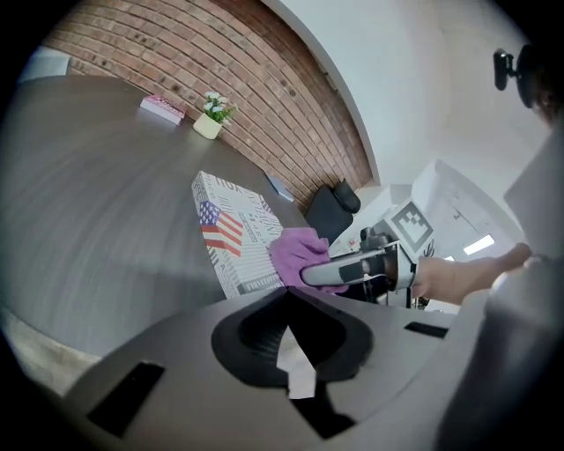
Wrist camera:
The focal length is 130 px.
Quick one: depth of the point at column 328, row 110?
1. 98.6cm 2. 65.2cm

2

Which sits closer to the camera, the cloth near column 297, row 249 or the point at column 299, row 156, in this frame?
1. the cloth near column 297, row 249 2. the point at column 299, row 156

1

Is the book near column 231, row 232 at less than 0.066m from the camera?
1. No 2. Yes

1

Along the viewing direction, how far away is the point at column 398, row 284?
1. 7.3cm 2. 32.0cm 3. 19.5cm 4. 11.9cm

4

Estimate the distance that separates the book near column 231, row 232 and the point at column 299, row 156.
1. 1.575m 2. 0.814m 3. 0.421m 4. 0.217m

2

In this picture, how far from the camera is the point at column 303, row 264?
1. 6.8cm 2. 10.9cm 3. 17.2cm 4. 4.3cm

3

